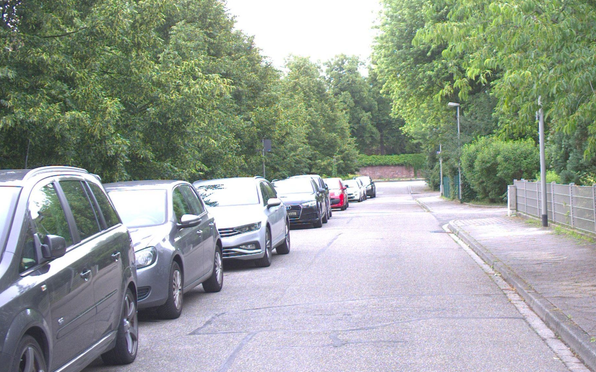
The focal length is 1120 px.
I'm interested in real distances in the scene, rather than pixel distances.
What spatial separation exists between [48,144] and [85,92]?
110 centimetres

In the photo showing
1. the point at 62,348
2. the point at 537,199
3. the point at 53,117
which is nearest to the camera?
the point at 62,348

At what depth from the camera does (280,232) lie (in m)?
18.4

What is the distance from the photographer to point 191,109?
20.9 metres

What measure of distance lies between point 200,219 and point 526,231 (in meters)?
12.7

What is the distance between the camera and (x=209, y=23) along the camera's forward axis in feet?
121

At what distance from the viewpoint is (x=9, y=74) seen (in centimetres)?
1729

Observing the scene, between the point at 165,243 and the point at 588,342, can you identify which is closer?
the point at 588,342

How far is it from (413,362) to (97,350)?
2528 mm

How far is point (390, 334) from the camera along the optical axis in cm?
1028

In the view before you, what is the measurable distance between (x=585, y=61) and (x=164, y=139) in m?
10.6

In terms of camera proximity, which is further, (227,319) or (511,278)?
(511,278)

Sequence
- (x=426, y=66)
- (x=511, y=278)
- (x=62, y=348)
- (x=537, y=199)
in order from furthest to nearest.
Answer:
(x=426, y=66) > (x=537, y=199) > (x=511, y=278) > (x=62, y=348)

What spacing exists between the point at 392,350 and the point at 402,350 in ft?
0.61

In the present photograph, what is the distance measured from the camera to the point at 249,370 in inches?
333

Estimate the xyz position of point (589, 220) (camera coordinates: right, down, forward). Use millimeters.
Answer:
(5465, 633, 20953)

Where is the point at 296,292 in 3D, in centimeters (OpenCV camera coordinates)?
(-2, 131, 1384)

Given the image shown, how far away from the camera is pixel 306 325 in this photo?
10836 mm

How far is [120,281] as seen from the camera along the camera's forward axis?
861cm

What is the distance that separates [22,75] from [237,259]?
4.49 meters

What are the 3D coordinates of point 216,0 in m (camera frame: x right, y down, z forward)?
(-2.66, -6.04, 36.58)

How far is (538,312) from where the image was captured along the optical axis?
11.9 m

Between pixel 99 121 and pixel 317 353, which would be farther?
pixel 99 121
